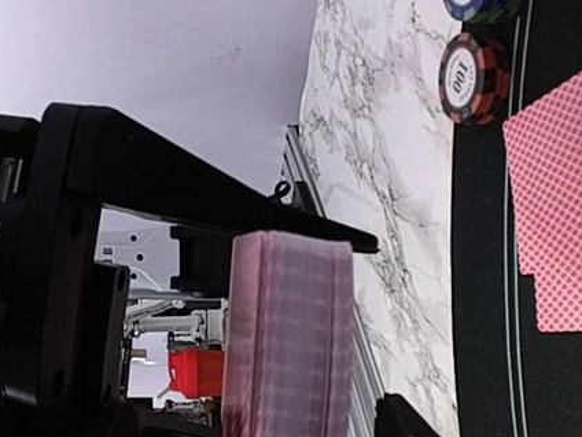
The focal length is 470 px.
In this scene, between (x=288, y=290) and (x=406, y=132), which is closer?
(x=288, y=290)

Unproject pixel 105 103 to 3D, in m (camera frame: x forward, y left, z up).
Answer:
(0.595, 0.252, 0.154)

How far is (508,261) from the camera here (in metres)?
0.182

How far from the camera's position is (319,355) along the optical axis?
0.242ft

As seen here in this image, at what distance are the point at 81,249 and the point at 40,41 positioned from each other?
0.547m

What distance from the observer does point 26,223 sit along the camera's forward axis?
0.299 feet

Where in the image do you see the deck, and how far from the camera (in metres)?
[290, 379], 0.072 metres

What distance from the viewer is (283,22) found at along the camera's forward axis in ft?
1.822

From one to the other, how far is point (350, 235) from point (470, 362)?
4.92 inches

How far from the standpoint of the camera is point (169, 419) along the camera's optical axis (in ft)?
0.476

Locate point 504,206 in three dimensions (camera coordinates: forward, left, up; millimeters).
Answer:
(185, -90, 4)

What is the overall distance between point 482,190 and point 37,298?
18.1 cm

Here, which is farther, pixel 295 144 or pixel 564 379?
pixel 295 144

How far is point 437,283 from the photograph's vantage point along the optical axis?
0.806 feet

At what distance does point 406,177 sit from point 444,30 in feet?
0.305

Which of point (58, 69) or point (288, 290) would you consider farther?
point (58, 69)

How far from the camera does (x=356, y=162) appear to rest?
0.378m

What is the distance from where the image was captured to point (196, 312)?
4.309 feet
